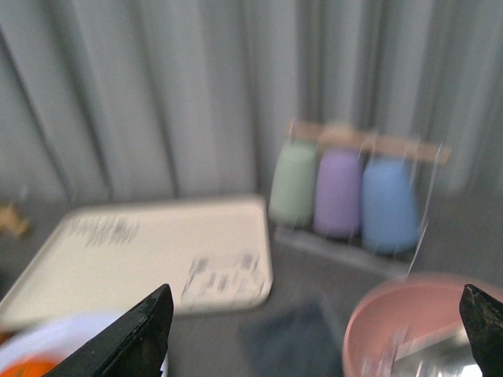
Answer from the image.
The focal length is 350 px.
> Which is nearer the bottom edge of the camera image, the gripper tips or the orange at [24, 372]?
the orange at [24, 372]
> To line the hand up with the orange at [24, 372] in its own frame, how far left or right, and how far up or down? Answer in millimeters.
left: 278; down: 254
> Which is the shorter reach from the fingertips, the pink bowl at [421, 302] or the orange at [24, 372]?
pink bowl
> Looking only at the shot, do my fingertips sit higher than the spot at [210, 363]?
yes
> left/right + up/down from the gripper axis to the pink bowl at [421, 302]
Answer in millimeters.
right: 148; down: 209
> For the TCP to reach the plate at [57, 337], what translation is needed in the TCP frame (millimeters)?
left: 281; down: 271; forward: 212
